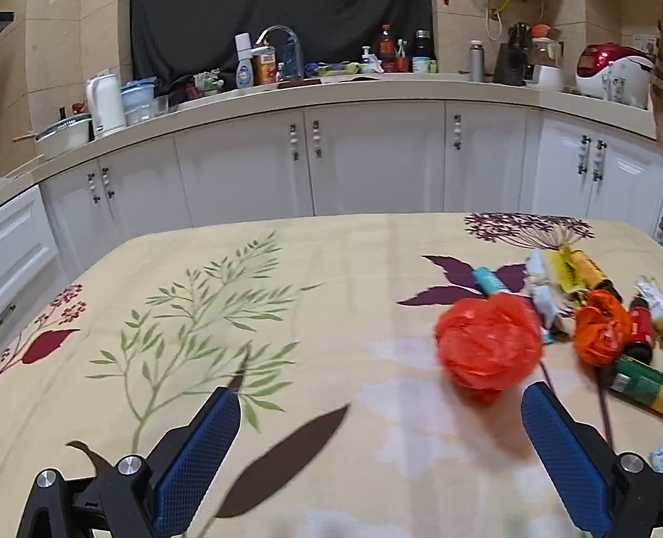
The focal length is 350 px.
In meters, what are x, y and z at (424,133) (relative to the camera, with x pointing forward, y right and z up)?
(1.038, 0.285, 0.440)

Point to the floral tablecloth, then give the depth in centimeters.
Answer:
[318, 310], 27.5 centimeters

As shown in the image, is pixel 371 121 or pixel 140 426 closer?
pixel 140 426

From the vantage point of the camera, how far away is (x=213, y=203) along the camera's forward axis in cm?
114.8

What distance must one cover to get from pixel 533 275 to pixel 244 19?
1.750 m

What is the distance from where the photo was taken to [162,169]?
1.079m

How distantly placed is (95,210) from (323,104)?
3.081ft

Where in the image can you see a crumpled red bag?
(486,347)

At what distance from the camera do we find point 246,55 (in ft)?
3.835

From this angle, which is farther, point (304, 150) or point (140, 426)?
point (304, 150)

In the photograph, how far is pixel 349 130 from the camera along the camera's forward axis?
1.038 m

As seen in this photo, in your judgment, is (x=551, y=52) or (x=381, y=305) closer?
(x=381, y=305)

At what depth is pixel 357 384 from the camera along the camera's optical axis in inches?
8.01

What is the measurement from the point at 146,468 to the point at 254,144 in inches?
43.43

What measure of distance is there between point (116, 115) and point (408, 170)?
1.206m

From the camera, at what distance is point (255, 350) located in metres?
0.241

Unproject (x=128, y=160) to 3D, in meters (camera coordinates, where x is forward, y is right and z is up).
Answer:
(1.055, -0.734, 0.391)

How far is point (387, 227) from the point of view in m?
0.399

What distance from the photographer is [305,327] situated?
0.844 feet
